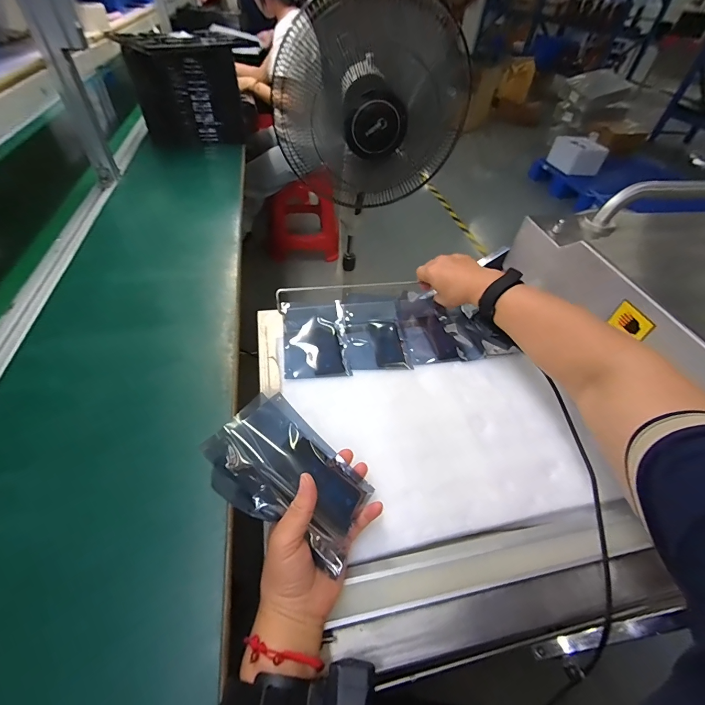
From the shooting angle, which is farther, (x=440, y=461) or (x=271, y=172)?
(x=271, y=172)

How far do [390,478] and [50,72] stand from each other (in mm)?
962

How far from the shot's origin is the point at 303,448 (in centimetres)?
36.3

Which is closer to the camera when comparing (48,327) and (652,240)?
(48,327)

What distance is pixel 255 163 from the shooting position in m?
1.507

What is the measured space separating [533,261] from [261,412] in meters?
0.486

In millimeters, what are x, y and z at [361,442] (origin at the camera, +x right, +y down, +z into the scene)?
(11, 112, 435)

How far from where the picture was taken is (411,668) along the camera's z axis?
32.0 centimetres

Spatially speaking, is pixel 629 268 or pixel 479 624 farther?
pixel 629 268

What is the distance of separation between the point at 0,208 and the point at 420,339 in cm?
113.5

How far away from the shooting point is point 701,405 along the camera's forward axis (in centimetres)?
28.2

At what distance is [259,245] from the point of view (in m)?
1.902

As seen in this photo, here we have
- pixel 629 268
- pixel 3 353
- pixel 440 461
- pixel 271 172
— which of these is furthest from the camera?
pixel 271 172

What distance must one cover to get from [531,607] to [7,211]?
4.539ft

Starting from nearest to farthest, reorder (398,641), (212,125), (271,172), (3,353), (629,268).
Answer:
(398,641)
(3,353)
(629,268)
(212,125)
(271,172)

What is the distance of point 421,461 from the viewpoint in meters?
0.428

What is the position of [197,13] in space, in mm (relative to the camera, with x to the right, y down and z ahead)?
(-859, -1879, 1937)

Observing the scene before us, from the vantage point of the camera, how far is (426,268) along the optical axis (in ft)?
1.822

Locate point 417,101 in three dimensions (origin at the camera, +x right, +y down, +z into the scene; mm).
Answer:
(142, -551, 768)

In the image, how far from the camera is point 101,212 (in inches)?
28.96

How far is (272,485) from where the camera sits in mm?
317

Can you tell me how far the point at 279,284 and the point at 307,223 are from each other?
1.417ft

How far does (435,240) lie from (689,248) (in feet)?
5.980
